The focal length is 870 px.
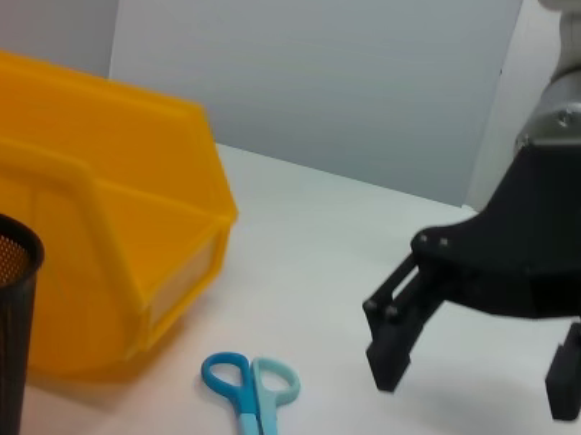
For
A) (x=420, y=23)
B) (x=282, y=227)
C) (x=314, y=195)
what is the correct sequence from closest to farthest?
(x=282, y=227) → (x=314, y=195) → (x=420, y=23)

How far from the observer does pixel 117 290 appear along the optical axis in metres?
0.409

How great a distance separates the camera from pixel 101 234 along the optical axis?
1.310ft

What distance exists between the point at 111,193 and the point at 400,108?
44.6 centimetres

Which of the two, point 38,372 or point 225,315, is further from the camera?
point 225,315

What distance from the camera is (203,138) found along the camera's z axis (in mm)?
514

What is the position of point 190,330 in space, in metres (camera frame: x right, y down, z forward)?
(-0.058, 0.066, 0.515)

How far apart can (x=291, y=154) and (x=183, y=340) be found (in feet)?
1.473

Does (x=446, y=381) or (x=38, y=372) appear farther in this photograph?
(x=446, y=381)

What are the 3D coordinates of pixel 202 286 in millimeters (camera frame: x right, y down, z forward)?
(-50, 39, 502)

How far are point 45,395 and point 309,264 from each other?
9.83 inches

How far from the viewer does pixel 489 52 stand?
88.8 centimetres

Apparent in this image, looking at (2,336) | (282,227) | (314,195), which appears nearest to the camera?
(2,336)

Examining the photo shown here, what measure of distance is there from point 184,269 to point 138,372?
0.193ft

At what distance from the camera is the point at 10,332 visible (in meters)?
0.320

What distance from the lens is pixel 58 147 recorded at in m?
0.537

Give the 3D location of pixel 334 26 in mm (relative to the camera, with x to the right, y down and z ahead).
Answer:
(44, -193, 875)

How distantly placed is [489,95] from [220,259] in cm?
48.2

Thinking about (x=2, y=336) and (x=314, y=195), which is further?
(x=314, y=195)

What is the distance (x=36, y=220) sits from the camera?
0.407m

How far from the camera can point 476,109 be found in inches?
35.86

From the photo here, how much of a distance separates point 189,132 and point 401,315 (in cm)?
22.1

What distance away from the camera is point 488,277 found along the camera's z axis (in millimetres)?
341
